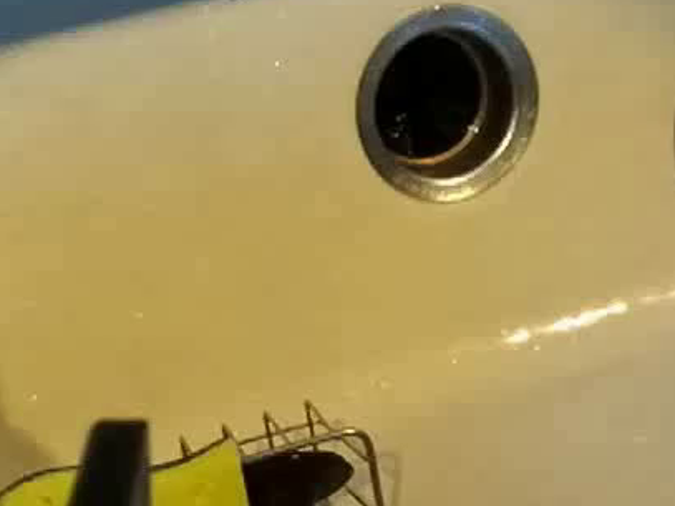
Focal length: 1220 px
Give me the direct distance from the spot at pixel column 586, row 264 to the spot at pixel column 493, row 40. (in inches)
6.3 inches

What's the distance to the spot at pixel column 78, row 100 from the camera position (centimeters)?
The depth is 66.8 centimeters.

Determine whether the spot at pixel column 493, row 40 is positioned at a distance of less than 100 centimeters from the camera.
yep

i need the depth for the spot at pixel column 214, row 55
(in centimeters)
About 69.2 centimeters.

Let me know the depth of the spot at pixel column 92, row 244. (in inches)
Estimated at 27.0 inches.

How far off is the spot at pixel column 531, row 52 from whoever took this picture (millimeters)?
Maybe 762 millimeters.

